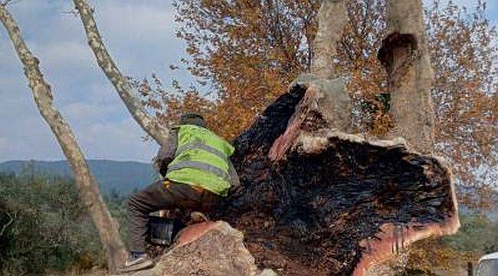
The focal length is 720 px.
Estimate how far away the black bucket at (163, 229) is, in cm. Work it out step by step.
Edges: (147, 225), (184, 225)
True size ≈ 22.9 cm
Apparent size = 184 - 147 = 37 px
Distance from the camera = focal length · true size / apparent size = 720 · 22.9 / 37 = 445.6 cm
